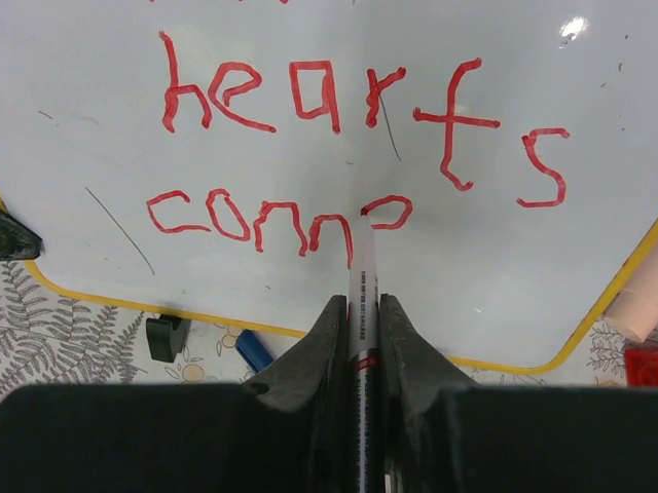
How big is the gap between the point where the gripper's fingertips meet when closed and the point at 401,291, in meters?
0.074

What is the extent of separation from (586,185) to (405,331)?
0.355 feet

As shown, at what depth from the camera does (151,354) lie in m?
0.263

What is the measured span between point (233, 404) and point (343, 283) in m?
0.187

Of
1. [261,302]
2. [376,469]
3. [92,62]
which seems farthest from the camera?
[261,302]

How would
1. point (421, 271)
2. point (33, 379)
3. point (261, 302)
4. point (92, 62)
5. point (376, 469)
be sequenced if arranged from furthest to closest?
point (33, 379), point (261, 302), point (421, 271), point (92, 62), point (376, 469)

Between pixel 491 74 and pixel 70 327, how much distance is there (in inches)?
10.97

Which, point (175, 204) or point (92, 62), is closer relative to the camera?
point (92, 62)

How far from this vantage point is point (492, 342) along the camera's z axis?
0.229 metres

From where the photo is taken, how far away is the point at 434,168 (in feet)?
0.567

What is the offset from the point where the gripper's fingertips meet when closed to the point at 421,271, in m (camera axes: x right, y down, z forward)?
(0.032, -0.008, 0.060)

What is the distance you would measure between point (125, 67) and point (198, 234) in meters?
0.080

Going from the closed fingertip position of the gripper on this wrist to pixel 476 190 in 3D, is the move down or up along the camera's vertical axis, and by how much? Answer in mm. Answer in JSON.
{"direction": "up", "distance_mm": 43}

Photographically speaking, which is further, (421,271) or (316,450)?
(421,271)

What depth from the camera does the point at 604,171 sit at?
0.520 feet

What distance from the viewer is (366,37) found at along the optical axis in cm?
14.7

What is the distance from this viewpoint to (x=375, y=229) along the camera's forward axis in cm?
19.7

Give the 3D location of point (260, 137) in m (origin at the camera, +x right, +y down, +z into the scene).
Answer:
(-0.027, -0.043, 0.179)

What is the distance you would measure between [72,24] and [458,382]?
6.89 inches

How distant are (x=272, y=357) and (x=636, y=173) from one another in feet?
0.696

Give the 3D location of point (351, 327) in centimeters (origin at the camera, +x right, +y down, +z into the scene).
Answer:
(0.6, 2.2, 12.0)

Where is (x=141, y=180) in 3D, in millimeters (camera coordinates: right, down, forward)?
(-83, -29, 204)

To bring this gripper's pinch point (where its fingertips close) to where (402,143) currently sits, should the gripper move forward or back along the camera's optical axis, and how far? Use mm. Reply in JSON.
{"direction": "forward", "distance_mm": 20}

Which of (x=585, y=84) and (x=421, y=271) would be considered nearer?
(x=585, y=84)

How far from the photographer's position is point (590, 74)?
0.457 ft

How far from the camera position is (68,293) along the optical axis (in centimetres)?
26.7

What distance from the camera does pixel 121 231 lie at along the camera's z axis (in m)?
0.228
